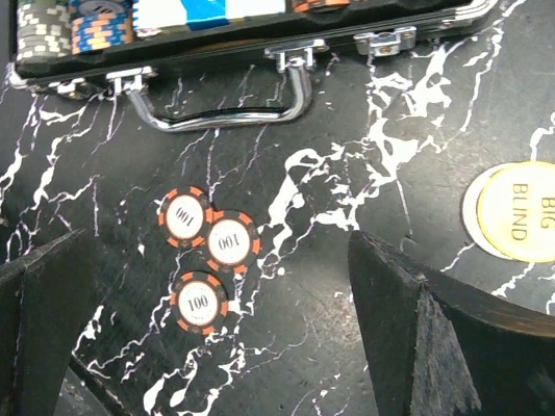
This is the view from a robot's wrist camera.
What is the depth gap between the gripper fingertips and the yellow round button at (534,201), along the approach direction only in cm? Digits only.
4.9
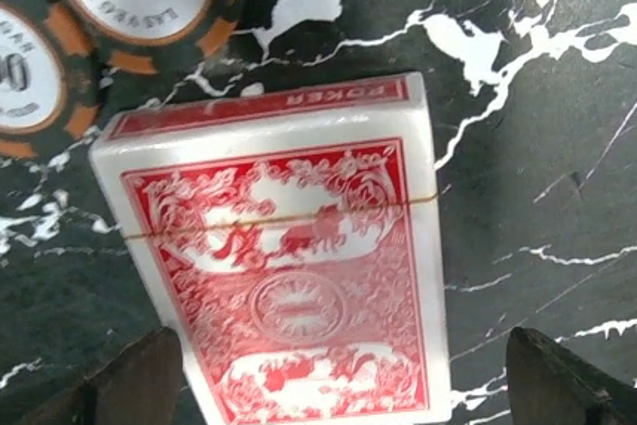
What is the depth gap between the gripper fingertips and the red card deck at (272,189), along the approach direction only in cm? Digits only.
1.0
